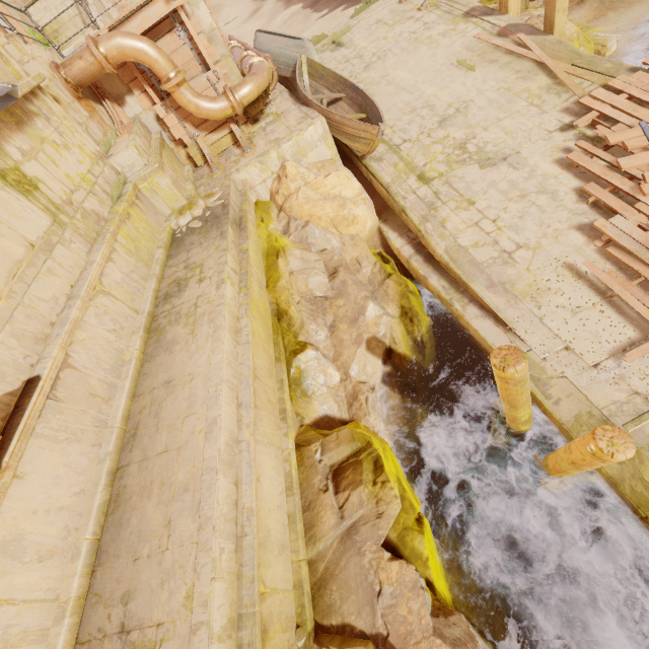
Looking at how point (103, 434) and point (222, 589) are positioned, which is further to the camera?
point (103, 434)

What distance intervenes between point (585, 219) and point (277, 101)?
30.4 feet

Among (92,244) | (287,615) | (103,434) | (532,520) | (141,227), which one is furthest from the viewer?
(141,227)

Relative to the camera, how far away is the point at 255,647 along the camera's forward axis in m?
2.98

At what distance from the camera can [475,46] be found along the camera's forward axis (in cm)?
949

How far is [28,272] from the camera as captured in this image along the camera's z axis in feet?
15.1

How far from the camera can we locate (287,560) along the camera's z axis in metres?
4.03

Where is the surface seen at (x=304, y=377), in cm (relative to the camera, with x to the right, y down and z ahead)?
(-37, 100, 612)

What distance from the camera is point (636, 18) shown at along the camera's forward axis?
10.0 m

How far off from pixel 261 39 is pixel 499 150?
10.5 m

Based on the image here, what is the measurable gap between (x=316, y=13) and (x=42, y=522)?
773 inches

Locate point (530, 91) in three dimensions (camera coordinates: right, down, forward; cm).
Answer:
(512, -577, 805)

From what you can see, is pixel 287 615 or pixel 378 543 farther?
pixel 378 543

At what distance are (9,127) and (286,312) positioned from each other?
538cm

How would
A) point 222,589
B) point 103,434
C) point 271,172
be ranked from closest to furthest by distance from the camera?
1. point 222,589
2. point 103,434
3. point 271,172

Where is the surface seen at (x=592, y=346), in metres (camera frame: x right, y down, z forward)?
(4.29, 0.35, 5.20)

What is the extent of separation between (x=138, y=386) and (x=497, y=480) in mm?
6179

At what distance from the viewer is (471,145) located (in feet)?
25.9

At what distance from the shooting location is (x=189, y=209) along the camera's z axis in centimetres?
781

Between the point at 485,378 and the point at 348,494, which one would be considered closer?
the point at 348,494

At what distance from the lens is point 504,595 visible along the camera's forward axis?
4.71 meters

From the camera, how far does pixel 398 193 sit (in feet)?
26.0

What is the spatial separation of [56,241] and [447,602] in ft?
25.6
